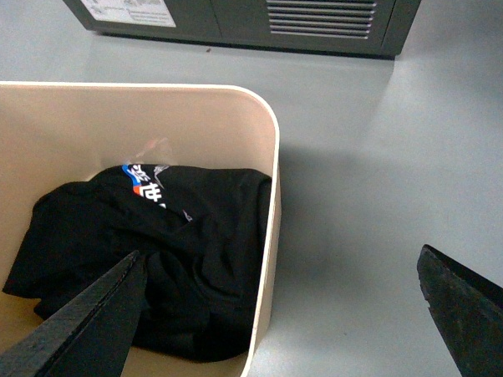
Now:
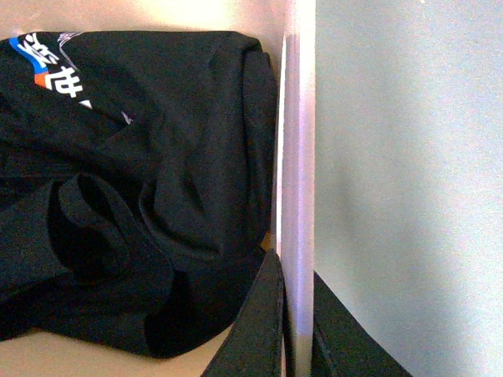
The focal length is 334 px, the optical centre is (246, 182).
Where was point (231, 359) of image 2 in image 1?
on the gripper
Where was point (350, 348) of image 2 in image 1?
on the gripper
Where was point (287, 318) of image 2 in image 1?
on the gripper
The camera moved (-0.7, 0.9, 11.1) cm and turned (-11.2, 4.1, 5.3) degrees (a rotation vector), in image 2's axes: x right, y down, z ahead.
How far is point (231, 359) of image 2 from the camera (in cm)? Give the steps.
Match in image 1: it moves with the camera, so can't triangulate
Depth by eye ≈ 6.2 cm
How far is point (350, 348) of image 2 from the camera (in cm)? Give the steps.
Match in image 1: it moves with the camera, so can't triangulate
Depth by eye ≈ 6.3 cm
